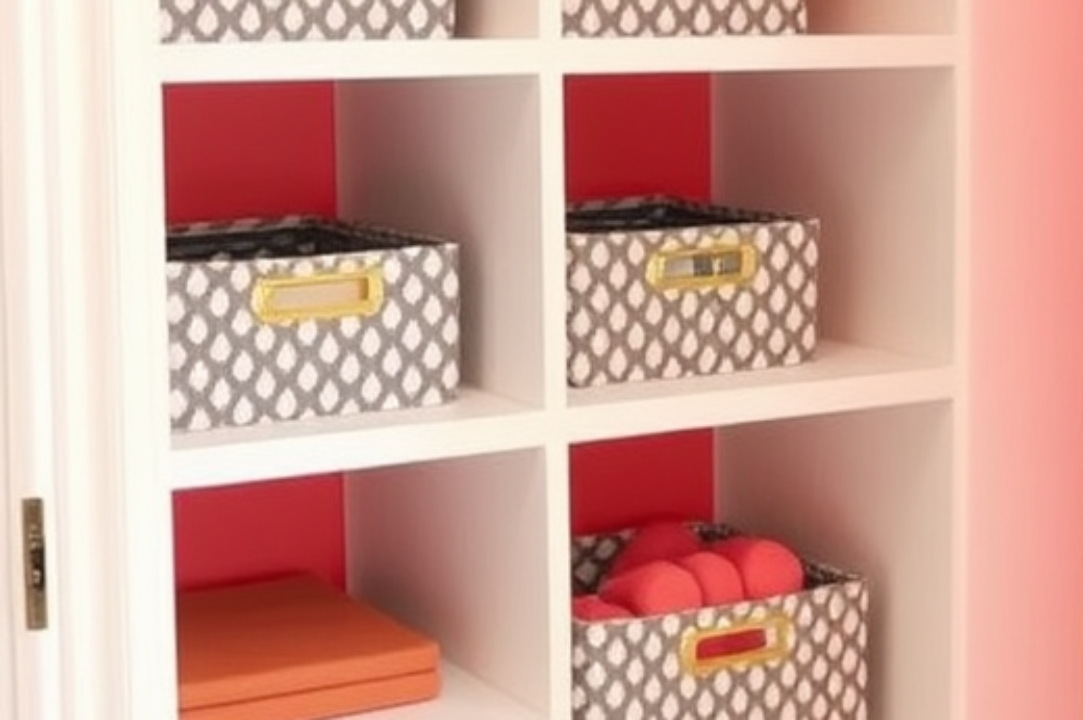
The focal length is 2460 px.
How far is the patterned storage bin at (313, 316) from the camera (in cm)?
230.5
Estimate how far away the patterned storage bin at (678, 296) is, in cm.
255.1
